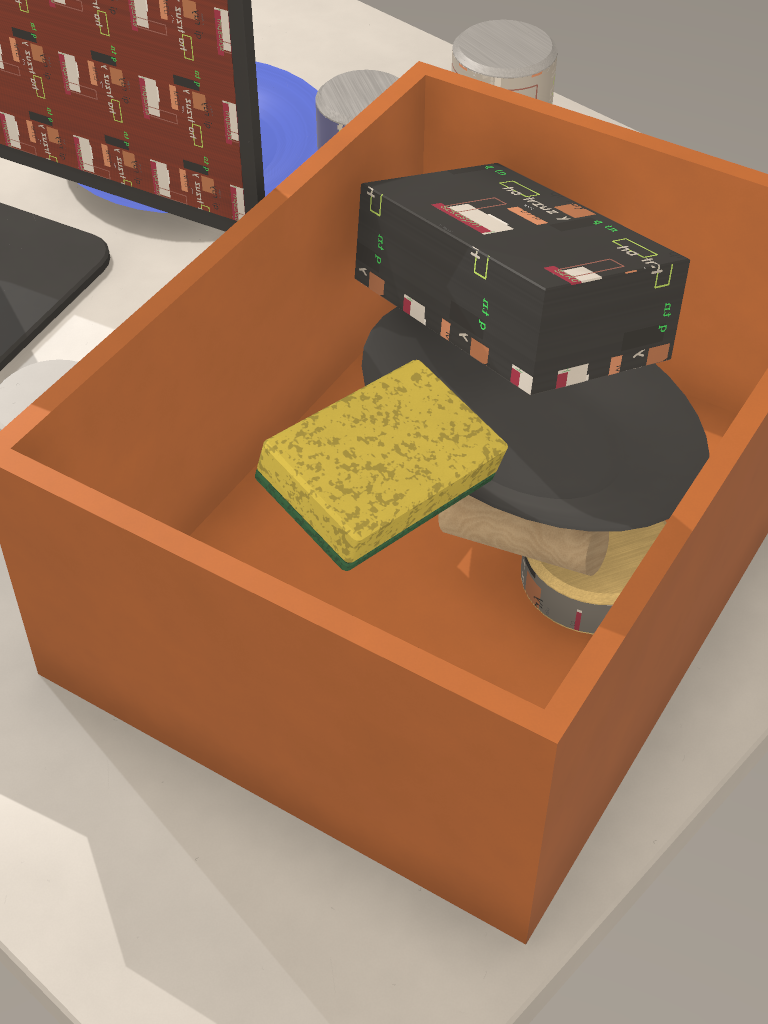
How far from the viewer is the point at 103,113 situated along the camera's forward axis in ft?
2.74

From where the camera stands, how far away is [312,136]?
3.688 feet

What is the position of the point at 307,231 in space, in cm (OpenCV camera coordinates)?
(-4.4, -16.1, 84.2)

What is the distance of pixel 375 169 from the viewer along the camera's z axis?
0.89 m

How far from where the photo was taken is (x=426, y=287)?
0.82 metres

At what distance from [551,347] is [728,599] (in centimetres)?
18.8

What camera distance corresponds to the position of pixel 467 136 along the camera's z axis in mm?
907

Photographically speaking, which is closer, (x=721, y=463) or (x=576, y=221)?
(x=721, y=463)

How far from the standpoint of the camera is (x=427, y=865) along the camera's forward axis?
69.6 cm

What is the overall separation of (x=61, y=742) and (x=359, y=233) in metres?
0.34

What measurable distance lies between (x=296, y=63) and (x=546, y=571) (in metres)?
0.61

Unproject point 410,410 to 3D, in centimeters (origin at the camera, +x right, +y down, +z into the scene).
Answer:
(1.3, -5.1, 73.8)

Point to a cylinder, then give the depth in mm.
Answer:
[525,536], 787 mm

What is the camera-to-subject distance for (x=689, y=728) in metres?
0.78

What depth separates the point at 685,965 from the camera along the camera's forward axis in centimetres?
144.6

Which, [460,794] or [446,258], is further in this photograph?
[446,258]

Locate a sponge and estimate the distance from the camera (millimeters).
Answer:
[379, 463], 712 millimeters

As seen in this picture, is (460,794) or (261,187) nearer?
(460,794)

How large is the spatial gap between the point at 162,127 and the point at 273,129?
1.119 ft
